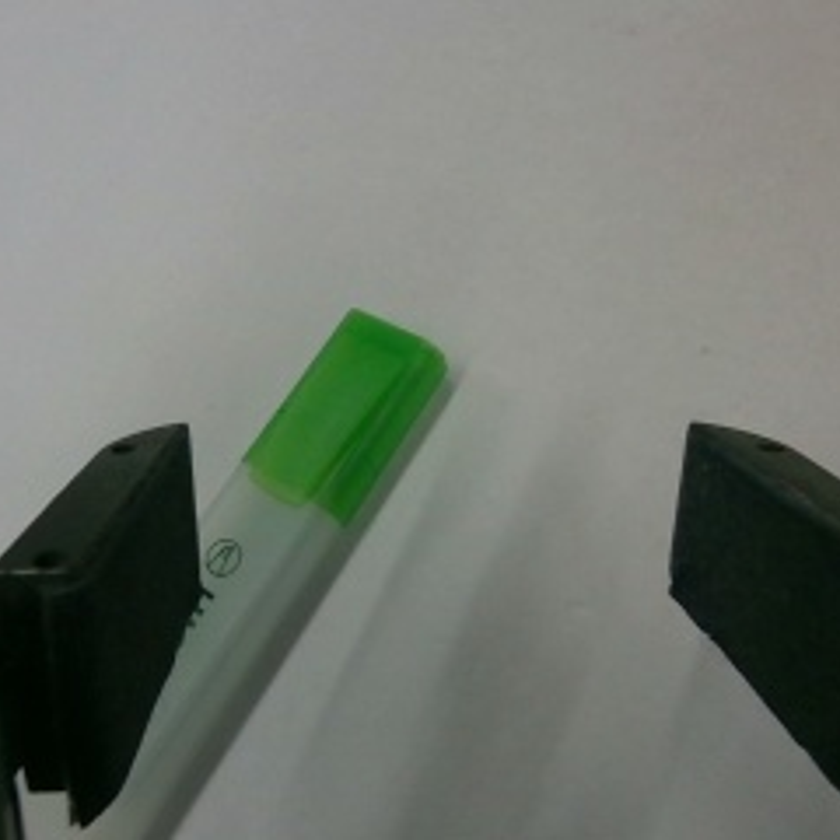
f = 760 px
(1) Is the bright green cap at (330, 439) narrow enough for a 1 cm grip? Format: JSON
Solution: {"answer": false}
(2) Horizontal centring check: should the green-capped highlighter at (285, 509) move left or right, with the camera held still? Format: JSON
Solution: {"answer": "right"}
